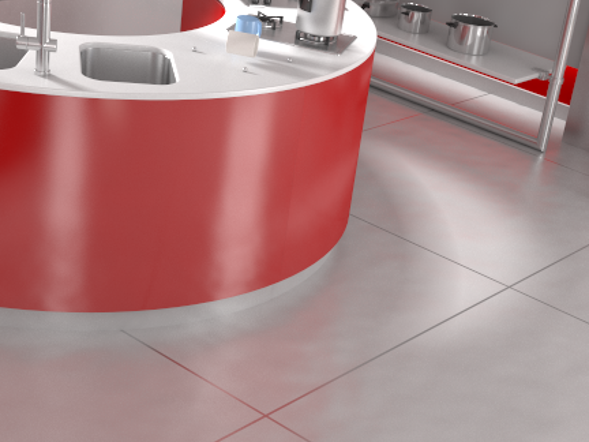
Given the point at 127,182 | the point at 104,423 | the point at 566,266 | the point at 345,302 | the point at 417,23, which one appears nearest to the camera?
the point at 104,423

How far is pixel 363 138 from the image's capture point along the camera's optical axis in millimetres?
6346

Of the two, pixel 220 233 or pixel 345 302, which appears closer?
pixel 220 233

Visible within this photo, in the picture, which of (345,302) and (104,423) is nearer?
(104,423)

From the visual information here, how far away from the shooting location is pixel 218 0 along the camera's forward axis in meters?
5.15

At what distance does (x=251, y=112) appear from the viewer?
408 cm

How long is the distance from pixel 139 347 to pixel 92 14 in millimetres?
2935

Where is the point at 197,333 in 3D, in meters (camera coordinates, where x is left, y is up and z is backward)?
(0.34, -0.40, -4.29)

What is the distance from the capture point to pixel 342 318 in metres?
4.52

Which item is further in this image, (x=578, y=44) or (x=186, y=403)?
(x=578, y=44)

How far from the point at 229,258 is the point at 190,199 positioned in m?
0.31

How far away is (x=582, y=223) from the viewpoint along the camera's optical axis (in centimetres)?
567

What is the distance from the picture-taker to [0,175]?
12.8 ft

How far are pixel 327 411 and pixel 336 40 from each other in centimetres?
151

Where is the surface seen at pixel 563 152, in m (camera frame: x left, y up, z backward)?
(-1.47, 0.38, -6.56)

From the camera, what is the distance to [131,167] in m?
3.96

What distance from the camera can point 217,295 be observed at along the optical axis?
433cm

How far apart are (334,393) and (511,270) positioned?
1370 mm

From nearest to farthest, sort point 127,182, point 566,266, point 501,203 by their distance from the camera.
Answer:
point 127,182, point 566,266, point 501,203

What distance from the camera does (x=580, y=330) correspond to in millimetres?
4669

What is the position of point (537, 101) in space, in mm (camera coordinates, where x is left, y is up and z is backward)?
(-1443, 706, -7154)

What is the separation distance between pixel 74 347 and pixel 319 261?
46.1 inches

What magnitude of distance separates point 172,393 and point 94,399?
0.25 meters
